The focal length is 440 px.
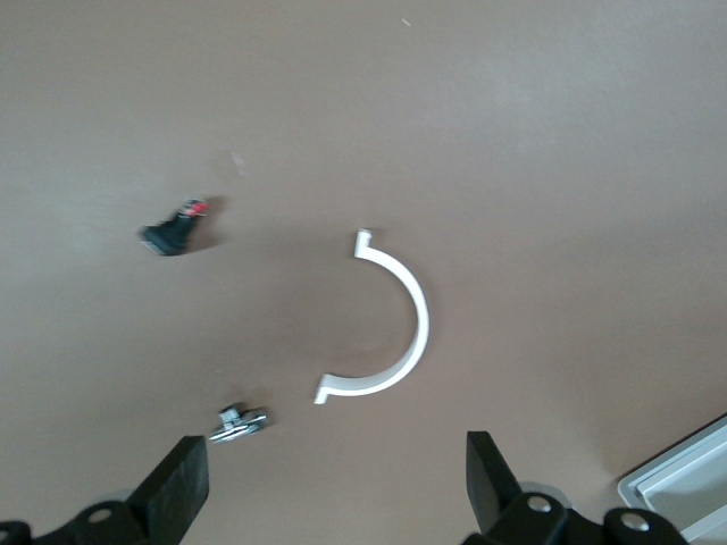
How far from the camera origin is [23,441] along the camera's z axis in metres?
0.523

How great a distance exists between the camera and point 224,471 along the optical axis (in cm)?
52.3

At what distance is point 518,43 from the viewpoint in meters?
0.397

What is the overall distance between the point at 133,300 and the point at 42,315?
10.8 centimetres

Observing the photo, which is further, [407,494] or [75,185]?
[407,494]

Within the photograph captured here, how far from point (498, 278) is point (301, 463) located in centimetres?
31.1

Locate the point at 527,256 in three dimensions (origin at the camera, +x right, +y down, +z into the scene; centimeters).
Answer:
(16.2, -2.2, 44.4)

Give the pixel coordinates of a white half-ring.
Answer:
(423, 324)

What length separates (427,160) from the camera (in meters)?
0.425

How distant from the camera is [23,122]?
432mm

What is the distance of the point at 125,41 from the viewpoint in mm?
410

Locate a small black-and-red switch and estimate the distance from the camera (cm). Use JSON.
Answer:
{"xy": [175, 232], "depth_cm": 42.2}

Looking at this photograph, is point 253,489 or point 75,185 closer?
point 75,185

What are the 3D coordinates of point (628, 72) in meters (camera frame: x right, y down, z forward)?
(0.239, -0.188, 0.398)

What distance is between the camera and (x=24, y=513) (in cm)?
54.8

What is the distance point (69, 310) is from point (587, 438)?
0.594m

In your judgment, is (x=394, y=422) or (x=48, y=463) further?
(x=48, y=463)

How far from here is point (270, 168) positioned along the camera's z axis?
433mm

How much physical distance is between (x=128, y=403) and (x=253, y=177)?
302 mm
